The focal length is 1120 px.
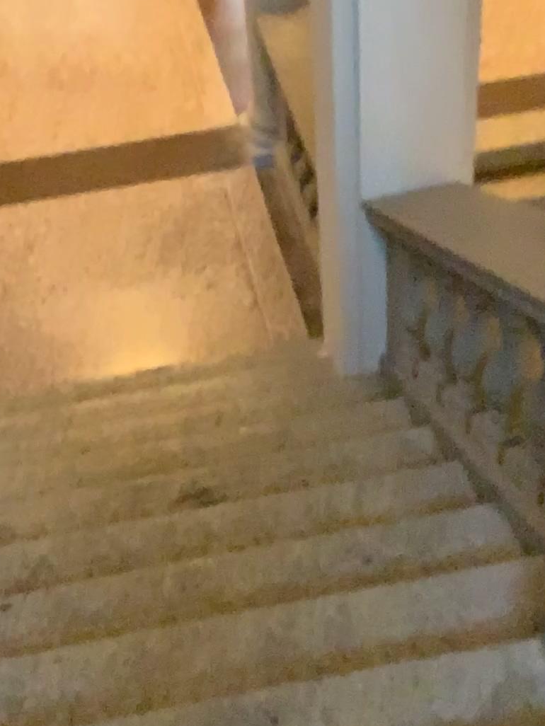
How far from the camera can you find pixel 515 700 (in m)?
2.29

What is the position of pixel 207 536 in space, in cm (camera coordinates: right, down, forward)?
(-20, 52, 337)

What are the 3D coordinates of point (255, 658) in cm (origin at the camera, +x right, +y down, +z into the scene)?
(-4, 70, 264)

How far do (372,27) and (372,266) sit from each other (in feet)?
3.05

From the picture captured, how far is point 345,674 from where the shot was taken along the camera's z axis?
2499 mm

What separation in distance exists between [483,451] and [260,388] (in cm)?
147

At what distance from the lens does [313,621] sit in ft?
9.10

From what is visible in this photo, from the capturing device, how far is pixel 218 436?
4.28 metres

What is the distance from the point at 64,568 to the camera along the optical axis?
3283 millimetres

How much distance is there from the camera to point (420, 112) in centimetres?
375

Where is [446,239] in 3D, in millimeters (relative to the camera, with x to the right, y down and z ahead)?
(484, -342, 3153)

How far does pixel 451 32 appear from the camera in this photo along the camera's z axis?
12.0ft

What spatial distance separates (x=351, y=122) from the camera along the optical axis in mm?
3790

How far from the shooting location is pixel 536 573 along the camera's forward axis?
108 inches
